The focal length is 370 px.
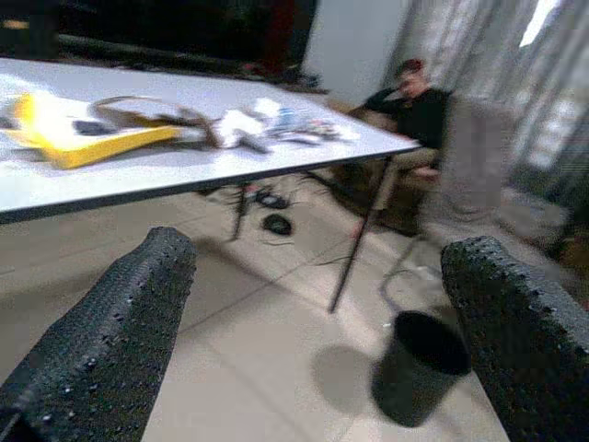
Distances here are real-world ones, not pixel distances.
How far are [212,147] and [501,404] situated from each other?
615 mm

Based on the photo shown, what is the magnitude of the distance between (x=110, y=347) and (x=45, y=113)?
52.3cm

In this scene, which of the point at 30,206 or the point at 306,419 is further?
the point at 306,419

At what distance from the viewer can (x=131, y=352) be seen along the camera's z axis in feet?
0.217

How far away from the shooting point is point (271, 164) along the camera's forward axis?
65.7 centimetres

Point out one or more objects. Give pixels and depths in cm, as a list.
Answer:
- black rubbish bin (416, 367): 96.3 cm

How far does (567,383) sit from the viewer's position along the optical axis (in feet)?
0.201

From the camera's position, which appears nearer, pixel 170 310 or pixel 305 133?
pixel 170 310

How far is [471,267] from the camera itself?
8.9 cm

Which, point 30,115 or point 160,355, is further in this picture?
point 30,115

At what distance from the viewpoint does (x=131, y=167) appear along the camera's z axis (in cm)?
49.6

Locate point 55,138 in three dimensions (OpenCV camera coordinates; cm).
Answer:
(-29.5, -9.3, 45.7)

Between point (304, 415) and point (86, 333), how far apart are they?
110.4cm

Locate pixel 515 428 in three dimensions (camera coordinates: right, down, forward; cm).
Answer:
(4.3, 4.1, 7.2)

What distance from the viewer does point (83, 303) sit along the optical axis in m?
0.067

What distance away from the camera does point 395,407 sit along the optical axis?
105.6 centimetres

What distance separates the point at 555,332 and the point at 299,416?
109.4 cm

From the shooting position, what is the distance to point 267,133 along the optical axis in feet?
2.322
